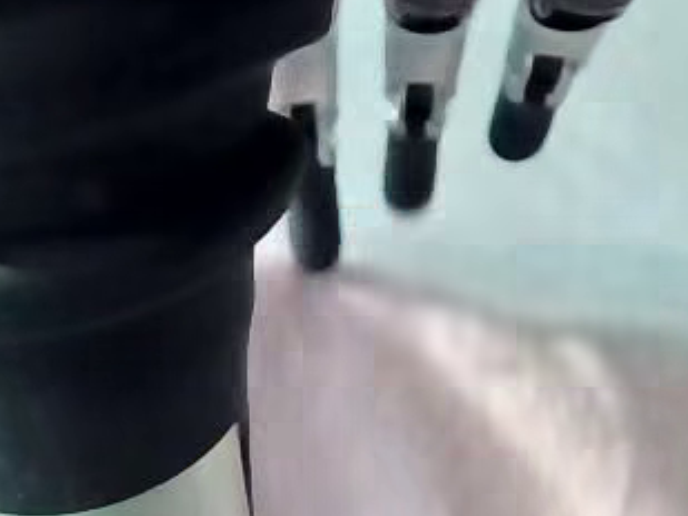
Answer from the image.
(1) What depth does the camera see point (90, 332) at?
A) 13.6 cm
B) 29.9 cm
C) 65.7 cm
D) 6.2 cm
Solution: D)
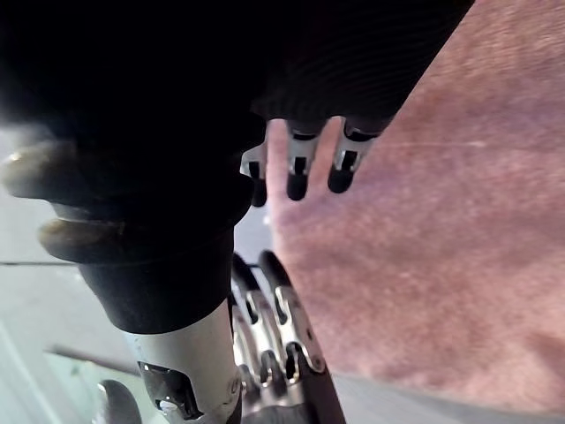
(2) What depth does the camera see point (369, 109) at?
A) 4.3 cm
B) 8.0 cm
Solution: B)
